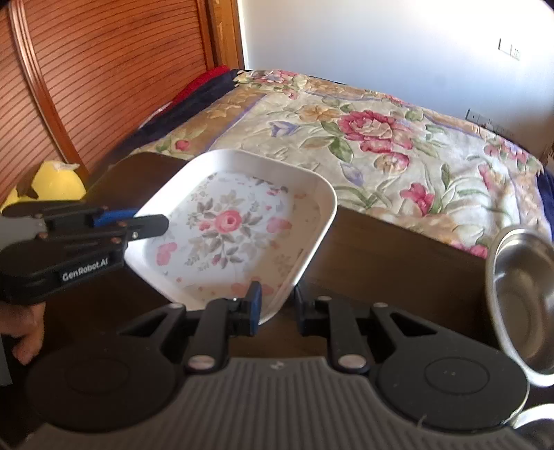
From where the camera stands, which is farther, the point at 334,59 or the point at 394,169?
the point at 334,59

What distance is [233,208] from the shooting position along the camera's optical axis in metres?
0.19

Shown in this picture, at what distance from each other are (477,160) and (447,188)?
261 millimetres

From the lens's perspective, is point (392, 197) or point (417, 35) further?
point (417, 35)

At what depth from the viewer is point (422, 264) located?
0.18m

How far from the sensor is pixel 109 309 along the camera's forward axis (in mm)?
168

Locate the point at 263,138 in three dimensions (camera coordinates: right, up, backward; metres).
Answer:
(-0.049, 0.268, -0.735)

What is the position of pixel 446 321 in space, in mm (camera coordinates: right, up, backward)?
(121, -68, -149)

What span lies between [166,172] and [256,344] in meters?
0.21

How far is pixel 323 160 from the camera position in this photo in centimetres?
68.1

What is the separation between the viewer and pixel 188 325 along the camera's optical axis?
7.9 cm

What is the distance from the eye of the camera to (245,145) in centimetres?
71.4

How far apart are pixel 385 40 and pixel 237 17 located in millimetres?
1089

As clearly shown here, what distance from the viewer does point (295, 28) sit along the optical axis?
55.59 inches

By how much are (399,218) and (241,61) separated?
1.85 metres

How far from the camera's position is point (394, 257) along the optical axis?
0.606ft

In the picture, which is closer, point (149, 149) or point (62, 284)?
point (62, 284)
